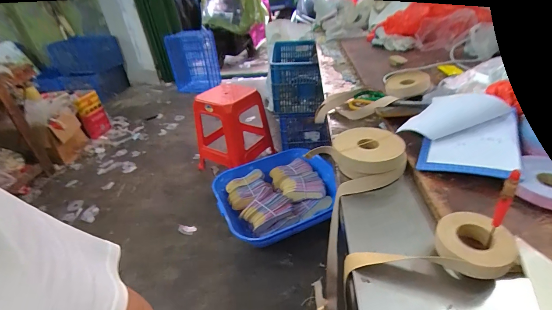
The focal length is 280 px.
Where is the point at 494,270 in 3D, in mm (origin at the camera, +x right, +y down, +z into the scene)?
(253, 133, 320)

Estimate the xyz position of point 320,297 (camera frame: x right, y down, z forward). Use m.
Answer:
(0.123, 0.398, 0.773)

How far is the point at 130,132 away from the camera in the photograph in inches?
96.25

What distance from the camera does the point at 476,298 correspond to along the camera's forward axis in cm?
33.6

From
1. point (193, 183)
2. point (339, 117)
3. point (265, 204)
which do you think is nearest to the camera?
point (339, 117)

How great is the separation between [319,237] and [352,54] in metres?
0.794

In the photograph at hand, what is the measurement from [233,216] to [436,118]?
1054mm

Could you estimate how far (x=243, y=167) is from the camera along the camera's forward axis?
1527 mm

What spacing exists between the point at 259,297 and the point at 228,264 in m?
0.203

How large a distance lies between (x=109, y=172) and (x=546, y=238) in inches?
86.64

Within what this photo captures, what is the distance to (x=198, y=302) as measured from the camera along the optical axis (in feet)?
3.545

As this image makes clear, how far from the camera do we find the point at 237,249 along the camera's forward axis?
1260 mm

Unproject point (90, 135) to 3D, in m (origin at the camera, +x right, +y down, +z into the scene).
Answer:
(-1.559, -0.164, 2.329)

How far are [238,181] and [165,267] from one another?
20.78 inches

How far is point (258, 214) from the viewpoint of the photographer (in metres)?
1.308

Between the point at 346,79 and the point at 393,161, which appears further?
the point at 346,79

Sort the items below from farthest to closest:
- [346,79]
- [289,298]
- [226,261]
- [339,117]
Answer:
[226,261] → [289,298] → [346,79] → [339,117]

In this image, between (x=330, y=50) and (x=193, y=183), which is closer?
(x=330, y=50)

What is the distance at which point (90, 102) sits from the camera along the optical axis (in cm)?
227.5

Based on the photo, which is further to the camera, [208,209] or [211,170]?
[211,170]

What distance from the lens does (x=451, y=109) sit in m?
0.553

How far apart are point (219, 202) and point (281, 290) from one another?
47.3 cm

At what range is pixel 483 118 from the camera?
1.725ft
